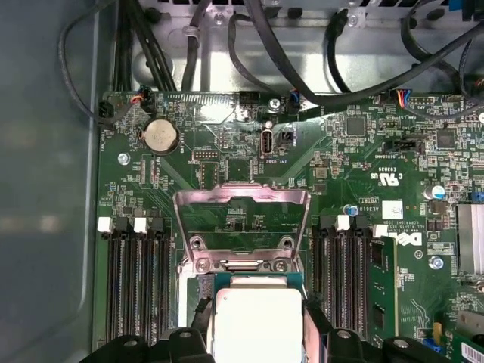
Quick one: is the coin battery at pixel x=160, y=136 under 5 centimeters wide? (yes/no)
yes
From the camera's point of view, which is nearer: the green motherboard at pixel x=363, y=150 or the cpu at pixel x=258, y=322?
cpu
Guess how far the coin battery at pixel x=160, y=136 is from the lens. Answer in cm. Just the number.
18.4
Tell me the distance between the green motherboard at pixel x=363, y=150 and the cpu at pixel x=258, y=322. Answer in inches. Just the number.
4.8
